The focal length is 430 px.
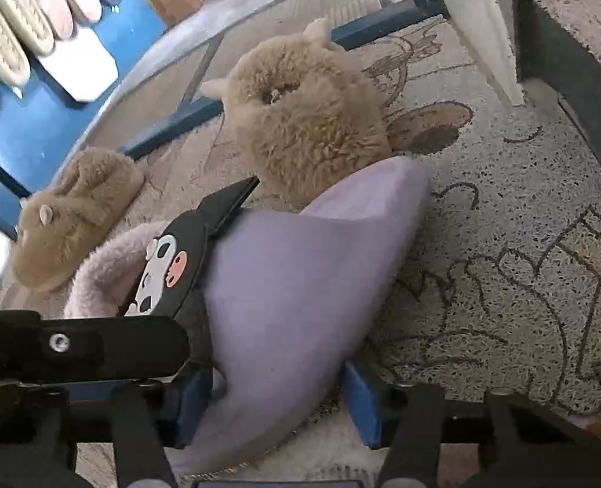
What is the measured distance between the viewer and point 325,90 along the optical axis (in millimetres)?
292

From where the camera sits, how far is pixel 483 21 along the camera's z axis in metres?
0.28

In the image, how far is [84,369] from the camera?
0.334 feet

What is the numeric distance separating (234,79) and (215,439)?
1.000 ft

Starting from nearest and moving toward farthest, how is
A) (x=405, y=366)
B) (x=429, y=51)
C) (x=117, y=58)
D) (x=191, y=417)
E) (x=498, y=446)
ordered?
(x=498, y=446) → (x=191, y=417) → (x=405, y=366) → (x=429, y=51) → (x=117, y=58)

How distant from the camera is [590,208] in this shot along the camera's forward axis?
209 mm

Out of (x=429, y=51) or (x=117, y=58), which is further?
(x=117, y=58)

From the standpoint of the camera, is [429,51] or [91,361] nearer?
[91,361]

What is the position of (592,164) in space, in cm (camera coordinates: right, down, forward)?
(18.3, -5.1, 22.3)

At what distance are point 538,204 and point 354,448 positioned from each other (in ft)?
0.57

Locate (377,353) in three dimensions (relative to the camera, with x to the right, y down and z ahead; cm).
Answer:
(4.3, 6.0, 23.2)

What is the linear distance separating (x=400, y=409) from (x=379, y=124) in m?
0.24

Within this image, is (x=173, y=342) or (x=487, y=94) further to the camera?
(x=487, y=94)

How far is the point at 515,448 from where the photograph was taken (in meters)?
0.06

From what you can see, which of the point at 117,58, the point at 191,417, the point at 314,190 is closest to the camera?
the point at 191,417

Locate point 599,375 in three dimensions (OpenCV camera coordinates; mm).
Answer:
(140, 58, 159)

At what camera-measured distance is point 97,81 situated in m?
1.01

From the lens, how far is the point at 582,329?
177 mm

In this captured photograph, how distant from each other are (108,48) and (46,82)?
260mm

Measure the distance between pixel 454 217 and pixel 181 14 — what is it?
181.2 cm

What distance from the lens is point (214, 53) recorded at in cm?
96.4

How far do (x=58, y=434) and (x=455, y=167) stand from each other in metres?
0.28

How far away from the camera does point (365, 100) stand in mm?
304
